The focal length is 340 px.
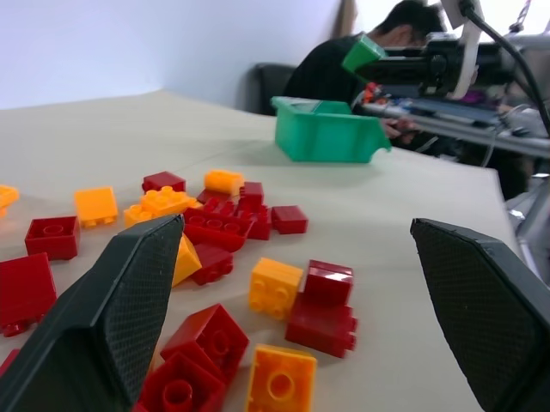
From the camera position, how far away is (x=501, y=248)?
73mm

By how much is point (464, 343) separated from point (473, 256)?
0.066ft

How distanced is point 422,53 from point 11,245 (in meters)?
0.397

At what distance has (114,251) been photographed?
7.2cm

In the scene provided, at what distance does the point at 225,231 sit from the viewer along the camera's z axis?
273 millimetres

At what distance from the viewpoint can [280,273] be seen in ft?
0.711

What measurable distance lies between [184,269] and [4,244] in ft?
0.488

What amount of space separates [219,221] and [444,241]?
0.715ft

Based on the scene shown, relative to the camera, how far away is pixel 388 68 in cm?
34.1

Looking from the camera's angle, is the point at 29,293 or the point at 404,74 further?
the point at 404,74

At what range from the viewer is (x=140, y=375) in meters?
0.071

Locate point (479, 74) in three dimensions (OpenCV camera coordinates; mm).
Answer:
(192, -125, 317)

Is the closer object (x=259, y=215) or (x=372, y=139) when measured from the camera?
(x=259, y=215)

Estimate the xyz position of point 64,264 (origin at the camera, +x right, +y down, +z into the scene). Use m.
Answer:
(-0.150, 0.042, 0.238)

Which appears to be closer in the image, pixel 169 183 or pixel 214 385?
pixel 214 385

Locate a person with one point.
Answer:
[322,73]

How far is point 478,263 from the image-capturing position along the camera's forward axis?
0.236 ft

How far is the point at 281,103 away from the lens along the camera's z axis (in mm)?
526
